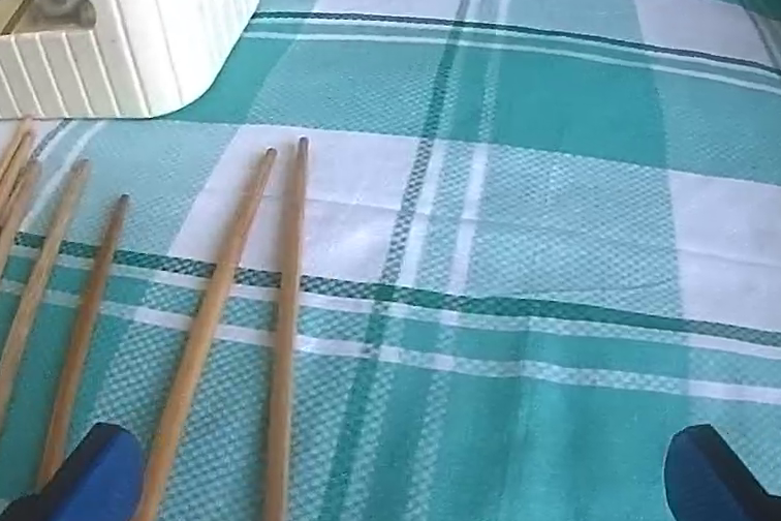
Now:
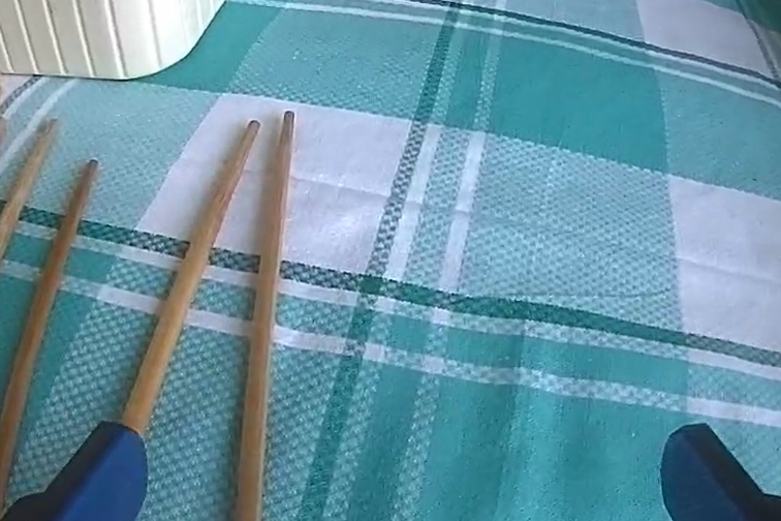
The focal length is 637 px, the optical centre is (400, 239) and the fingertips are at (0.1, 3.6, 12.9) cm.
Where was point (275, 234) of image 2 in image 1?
[294, 252]
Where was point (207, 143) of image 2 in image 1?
[228, 172]
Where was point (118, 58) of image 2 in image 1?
[142, 98]
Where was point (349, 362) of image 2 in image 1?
[366, 364]
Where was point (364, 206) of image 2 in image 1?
[376, 220]
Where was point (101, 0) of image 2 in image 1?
[121, 46]
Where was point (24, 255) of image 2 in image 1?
[65, 285]
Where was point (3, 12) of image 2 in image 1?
[31, 63]
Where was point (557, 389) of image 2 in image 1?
[561, 379]
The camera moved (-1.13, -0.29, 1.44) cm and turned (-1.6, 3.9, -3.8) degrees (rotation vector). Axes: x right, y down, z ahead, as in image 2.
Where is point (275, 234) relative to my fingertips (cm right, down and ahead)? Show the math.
In image 1: (294, 252)
Lens distortion: small
Corrected for the turn = (294, 252) rotated by (1.6, -3.9, 3.8) degrees = (249, 226)
Disparity in x = 249 - 275 = -26 px
Pixels from centre = 249 - 400 = -151 px
Depth = (focal length * move right - pixels from centre * move ahead) / disparity = (637 * (-1.13) - (-151) * 1.44) / (-26) = (-719.81 - (-217.44)) / (-26) = -502.37 / (-26) = 19.3 cm
Right of the camera = (x - centre x) * depth / focal length = (275 - 400) * 19.3 / 637 = -3.8 cm
Down from the camera = (y - centre y) * depth / focal length = (234 - 239) * 19.3 / 637 = -0.2 cm
From the fingertips = (right, down, depth) - fingertips = (-3.8, -0.2, 19.3) - (0.1, 3.6, 12.9) = (-3.9, -3.8, 6.4) cm
Between the fingers? no
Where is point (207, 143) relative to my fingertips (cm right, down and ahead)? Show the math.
In image 1: (228, 172)
Lens distortion: too large to triangulate
Depth by eye ~ 22.1 cm
Right of the camera ~ -7.0 cm
Down from the camera ~ -3.5 cm
From the fingertips = (right, down, depth) - fingertips = (-7.0, -3.5, 22.1) - (0.1, 3.6, 12.9) = (-7.1, -7.1, 9.2) cm
Between the fingers? no
